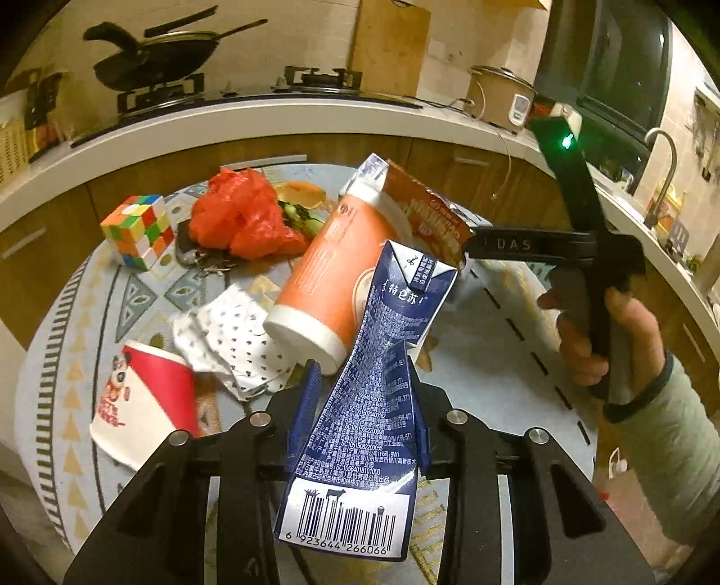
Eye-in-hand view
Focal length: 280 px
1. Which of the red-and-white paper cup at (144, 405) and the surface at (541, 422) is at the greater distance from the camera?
The farther one is the surface at (541, 422).
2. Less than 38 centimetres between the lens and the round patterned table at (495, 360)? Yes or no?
yes
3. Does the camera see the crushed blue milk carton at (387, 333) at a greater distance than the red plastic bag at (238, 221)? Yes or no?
no
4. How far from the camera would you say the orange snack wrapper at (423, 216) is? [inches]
Somewhere near 6.6 inches.
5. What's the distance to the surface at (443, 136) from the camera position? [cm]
Maybe 50.0 centimetres.
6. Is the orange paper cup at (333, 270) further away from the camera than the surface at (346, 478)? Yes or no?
yes
